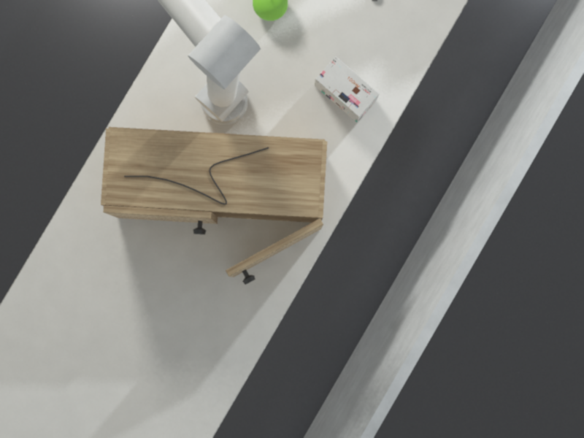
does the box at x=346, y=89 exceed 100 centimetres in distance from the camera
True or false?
true
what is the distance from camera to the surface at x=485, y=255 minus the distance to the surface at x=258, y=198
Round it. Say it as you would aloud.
ninety-two centimetres
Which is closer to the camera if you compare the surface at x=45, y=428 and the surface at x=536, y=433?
the surface at x=45, y=428
